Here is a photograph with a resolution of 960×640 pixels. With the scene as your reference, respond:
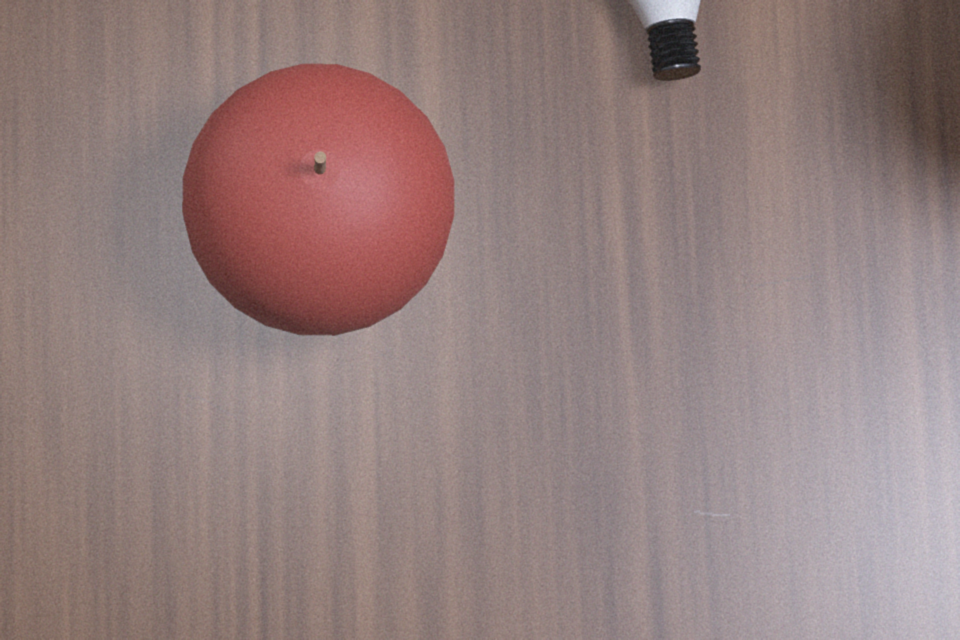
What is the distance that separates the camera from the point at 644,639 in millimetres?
598

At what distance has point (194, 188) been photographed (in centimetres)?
56.8

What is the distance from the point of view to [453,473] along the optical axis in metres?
0.602

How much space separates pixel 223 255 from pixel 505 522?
95mm

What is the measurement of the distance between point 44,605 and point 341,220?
117mm

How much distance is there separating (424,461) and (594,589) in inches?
1.95

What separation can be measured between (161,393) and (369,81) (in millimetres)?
91

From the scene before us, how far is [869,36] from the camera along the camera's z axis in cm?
63.0

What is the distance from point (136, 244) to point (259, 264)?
0.192 feet

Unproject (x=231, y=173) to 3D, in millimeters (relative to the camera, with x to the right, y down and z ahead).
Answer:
(-54, -32, 559)

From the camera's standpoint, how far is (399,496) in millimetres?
600

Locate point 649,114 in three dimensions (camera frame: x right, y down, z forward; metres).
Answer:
(0.041, -0.050, 0.622)

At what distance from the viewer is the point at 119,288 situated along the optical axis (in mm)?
605

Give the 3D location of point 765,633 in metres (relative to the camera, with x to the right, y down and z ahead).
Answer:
(0.067, 0.073, 0.600)

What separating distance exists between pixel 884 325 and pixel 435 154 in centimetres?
12.2

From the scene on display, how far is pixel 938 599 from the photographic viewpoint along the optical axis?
0.605 m

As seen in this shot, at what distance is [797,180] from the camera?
62.2 cm

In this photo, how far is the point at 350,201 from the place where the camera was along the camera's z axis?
0.556 meters
